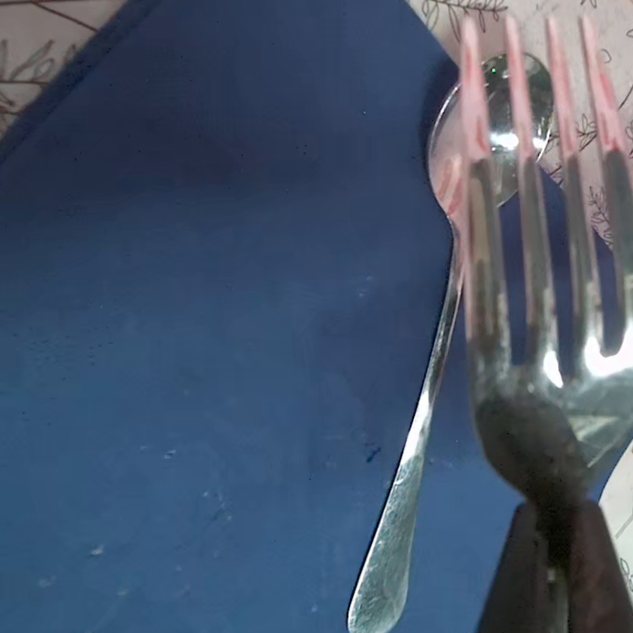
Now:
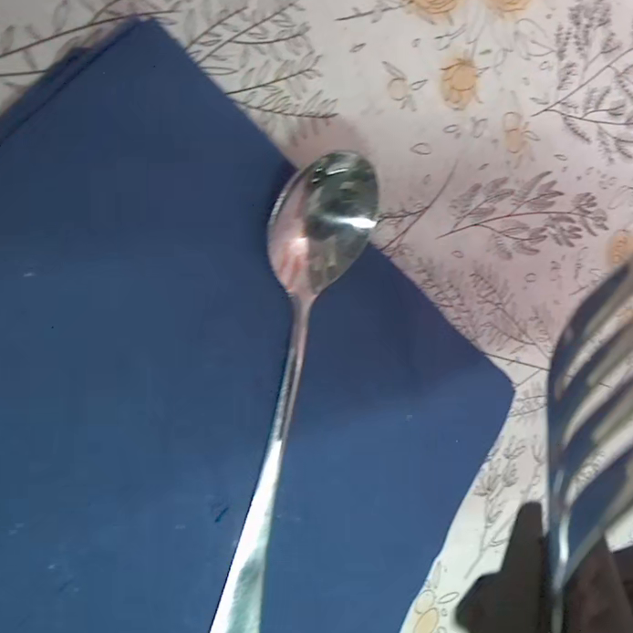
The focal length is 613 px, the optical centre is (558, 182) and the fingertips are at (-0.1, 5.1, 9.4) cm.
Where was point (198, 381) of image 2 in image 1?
[351, 311]
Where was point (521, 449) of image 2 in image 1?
out of view
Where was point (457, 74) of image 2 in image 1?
out of view
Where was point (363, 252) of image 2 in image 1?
[531, 176]
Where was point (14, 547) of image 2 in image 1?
[167, 472]
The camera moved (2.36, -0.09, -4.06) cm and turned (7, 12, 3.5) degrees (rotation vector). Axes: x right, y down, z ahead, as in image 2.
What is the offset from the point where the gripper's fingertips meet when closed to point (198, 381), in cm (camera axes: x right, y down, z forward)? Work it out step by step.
In image 1: (351, 311)
Lens distortion: small, but non-square pixels can throw off triangulation
Estimated depth ≈ 17.9 cm
Right of the camera ≈ -10.5 cm
Down from the camera ≈ 5.4 cm
Offset = (right, down, depth) − fingertips = (-10.5, 5.4, 17.9) − (-0.1, 5.1, 9.4) = (-10.4, 0.3, 8.5) cm
Between the fingers? no
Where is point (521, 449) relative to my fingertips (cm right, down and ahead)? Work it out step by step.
In image 1: out of view, so can't triangulate
Estimated depth ≈ 29.3 cm
Right of the camera ≈ -1.8 cm
Down from the camera ≈ 11.9 cm
Offset = (right, down, depth) − fingertips = (-1.8, 11.9, 29.3) − (-0.1, 5.1, 9.4) = (-1.7, 6.8, 19.9) cm
Between the fingers? no
